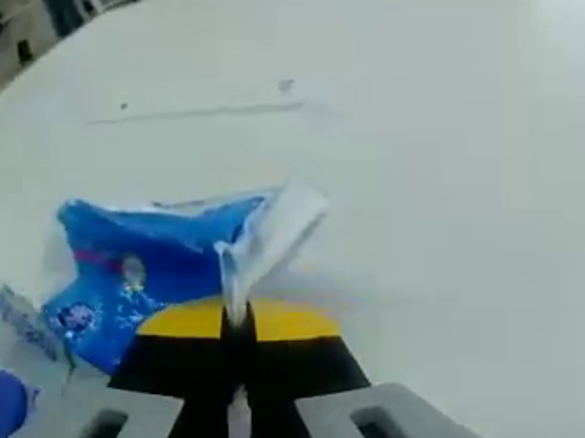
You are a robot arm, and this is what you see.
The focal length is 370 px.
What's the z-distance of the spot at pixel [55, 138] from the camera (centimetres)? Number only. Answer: 38
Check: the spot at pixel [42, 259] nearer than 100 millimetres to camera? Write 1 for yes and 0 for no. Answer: 0
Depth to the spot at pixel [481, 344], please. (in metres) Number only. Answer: 0.15
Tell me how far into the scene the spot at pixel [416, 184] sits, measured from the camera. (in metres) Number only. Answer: 0.23
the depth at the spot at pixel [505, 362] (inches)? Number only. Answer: 6
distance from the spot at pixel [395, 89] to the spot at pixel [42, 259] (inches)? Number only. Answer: 13
